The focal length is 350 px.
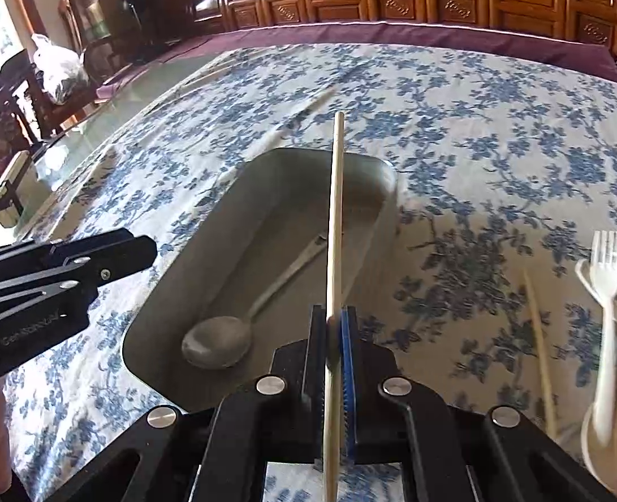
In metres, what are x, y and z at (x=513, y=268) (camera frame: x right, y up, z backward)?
(0.148, -0.014, -0.222)

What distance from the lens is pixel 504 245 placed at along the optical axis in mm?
235

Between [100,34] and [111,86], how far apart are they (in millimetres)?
517

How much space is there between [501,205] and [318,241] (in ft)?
0.519

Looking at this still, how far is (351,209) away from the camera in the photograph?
28.8 centimetres

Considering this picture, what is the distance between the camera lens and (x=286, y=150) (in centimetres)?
27.8

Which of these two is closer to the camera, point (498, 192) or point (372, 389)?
point (372, 389)

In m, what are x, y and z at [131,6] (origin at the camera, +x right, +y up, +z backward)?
(-0.903, 1.174, -1.235)

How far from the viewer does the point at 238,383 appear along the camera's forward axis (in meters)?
0.214

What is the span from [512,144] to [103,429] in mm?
456

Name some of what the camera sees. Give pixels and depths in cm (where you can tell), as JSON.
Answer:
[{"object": "metal spoon", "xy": [245, 320], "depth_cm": 24.6}, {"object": "pale chopstick", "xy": [335, 218], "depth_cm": 15.4}, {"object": "small box", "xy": [10, 190]}, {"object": "white plastic fork", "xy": [607, 269], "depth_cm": 17.5}, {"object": "grey metal tray", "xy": [199, 247], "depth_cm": 24.3}]

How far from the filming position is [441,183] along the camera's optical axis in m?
0.291

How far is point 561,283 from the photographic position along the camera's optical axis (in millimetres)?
202

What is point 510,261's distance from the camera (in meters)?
0.226

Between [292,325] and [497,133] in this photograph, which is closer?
[292,325]

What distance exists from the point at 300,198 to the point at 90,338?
0.235 m

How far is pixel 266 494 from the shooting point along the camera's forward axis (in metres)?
0.167

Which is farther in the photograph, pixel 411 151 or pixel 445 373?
pixel 411 151
